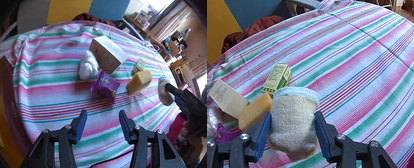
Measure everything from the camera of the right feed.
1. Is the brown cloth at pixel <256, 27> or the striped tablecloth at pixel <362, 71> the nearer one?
striped tablecloth
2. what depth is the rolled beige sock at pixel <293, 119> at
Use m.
0.108
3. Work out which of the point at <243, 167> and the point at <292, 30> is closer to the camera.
point at <243, 167>
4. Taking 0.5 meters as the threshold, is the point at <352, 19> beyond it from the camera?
No
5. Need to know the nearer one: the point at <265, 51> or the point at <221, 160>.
point at <221, 160>
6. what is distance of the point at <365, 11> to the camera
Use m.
0.359
